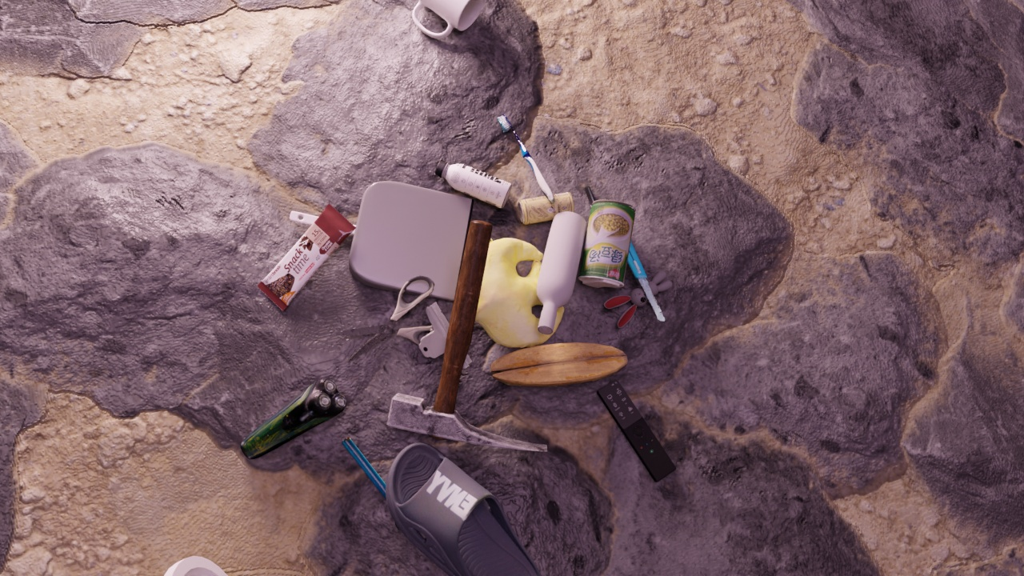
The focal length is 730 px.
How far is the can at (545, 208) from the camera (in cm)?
111.3
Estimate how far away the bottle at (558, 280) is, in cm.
104.9
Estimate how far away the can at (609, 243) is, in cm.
108.0
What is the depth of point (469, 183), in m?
1.092
